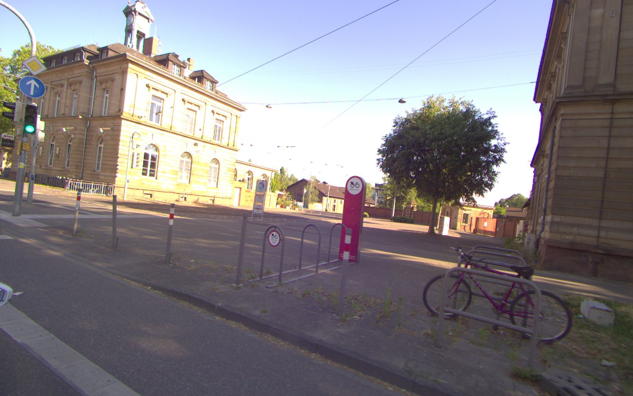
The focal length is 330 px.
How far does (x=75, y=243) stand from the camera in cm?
703

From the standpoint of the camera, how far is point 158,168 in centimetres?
2773

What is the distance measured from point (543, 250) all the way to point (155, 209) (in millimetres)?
18330

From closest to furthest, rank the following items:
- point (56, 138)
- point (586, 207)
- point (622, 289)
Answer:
point (622, 289), point (586, 207), point (56, 138)

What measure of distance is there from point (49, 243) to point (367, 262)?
707 cm

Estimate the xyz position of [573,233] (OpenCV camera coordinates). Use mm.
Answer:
(8059, 792, 10257)

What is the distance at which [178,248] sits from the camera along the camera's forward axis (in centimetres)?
772

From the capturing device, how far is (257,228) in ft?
46.5

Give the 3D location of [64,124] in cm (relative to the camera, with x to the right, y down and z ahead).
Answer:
(-2204, -686, 2828)

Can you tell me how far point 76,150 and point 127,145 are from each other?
557 centimetres

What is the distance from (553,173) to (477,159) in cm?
766

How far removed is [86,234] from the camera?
820 centimetres

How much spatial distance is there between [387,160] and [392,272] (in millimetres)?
16505

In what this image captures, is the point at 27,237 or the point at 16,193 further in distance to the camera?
the point at 16,193

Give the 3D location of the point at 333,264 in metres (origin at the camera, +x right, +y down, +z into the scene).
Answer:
(0.36, 1.28, 7.53)

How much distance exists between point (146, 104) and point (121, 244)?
74.7 feet

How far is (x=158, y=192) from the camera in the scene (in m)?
27.8

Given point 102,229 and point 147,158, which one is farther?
point 147,158

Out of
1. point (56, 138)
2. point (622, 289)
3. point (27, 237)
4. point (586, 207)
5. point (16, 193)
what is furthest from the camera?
point (56, 138)

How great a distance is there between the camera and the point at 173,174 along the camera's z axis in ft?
94.6

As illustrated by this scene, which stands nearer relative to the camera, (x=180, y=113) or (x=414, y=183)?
(x=414, y=183)

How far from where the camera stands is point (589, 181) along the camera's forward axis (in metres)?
10.1

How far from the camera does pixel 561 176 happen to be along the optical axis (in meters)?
10.5
